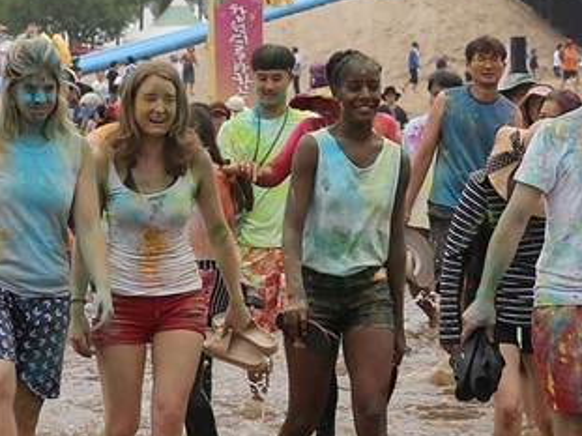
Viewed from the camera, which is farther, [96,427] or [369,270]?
[96,427]

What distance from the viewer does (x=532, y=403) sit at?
374 inches

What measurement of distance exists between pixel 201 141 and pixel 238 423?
9.25 ft

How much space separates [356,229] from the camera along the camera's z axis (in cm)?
759

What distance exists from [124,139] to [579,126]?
5.44ft

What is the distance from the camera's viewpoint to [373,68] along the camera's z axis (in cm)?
762

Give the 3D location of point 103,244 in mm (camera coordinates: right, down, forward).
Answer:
(-635, 90, 7454)

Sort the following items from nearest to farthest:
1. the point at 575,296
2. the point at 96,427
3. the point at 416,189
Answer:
the point at 575,296 → the point at 416,189 → the point at 96,427

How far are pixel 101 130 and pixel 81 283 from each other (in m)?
1.55

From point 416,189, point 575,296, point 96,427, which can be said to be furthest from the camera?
point 96,427

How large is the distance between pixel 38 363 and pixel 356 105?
1.41 m

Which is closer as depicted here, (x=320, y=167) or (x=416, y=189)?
(x=320, y=167)

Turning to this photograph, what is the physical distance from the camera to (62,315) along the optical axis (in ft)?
24.8

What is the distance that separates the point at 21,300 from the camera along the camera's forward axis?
24.5ft

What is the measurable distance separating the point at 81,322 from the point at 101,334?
3.2 inches

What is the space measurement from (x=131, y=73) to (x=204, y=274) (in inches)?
88.3

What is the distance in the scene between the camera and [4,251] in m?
7.42

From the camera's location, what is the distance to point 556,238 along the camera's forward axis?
697 cm

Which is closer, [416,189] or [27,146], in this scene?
[27,146]

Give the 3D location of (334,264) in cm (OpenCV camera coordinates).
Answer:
(15, 16, 758)

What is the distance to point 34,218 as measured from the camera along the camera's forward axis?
744 cm

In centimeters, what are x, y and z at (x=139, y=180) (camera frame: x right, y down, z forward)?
(-53, -13, 772)

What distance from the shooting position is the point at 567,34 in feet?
219
